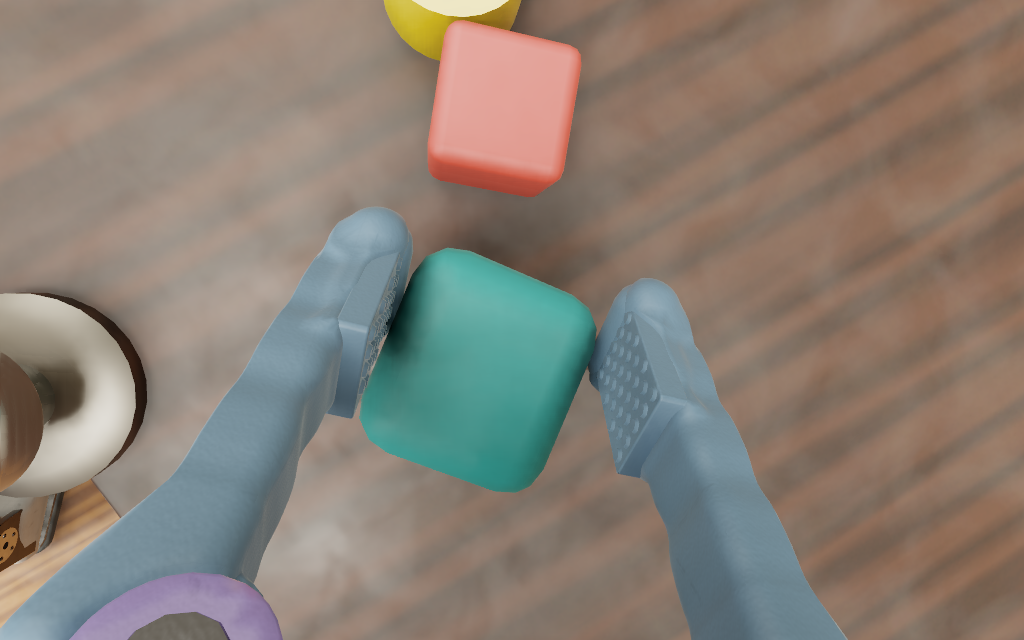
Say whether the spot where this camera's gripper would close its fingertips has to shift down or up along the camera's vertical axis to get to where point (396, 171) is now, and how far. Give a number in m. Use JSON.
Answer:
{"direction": "up", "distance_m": 0.049}

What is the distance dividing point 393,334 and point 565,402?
4.1 centimetres

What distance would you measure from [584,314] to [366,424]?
5.4cm

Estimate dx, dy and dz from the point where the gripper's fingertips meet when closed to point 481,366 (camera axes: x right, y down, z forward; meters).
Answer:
(-0.005, 0.014, -0.012)

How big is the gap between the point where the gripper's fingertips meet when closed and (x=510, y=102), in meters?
0.068

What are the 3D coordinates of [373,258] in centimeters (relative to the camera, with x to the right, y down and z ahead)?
(-2.7, -1.2, 11.3)

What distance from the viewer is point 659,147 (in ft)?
0.721

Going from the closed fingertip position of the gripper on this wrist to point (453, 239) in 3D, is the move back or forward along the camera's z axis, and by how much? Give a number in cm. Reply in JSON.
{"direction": "forward", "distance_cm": 7.6}

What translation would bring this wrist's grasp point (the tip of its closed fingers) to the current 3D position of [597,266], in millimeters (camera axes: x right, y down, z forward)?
(34, -16, 85)

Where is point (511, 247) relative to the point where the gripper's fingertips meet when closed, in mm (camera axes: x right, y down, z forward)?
(1, -23, 79)

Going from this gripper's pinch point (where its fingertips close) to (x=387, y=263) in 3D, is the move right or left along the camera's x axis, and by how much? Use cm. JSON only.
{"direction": "left", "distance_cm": 2.3}

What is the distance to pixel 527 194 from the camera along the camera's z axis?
20.3 centimetres

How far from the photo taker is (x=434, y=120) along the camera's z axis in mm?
169

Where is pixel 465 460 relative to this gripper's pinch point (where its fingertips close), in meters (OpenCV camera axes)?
(-0.009, 0.035, -0.009)

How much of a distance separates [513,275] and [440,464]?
0.147ft

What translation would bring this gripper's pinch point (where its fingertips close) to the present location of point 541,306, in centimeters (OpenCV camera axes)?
(0.8, 0.1, -1.0)

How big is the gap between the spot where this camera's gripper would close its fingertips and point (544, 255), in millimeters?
85

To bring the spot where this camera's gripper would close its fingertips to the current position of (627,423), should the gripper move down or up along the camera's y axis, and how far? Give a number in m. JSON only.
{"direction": "down", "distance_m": 0.025}

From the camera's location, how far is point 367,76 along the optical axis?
0.203 m

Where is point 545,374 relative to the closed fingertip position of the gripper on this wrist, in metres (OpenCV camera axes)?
(0.009, 0.016, -0.009)
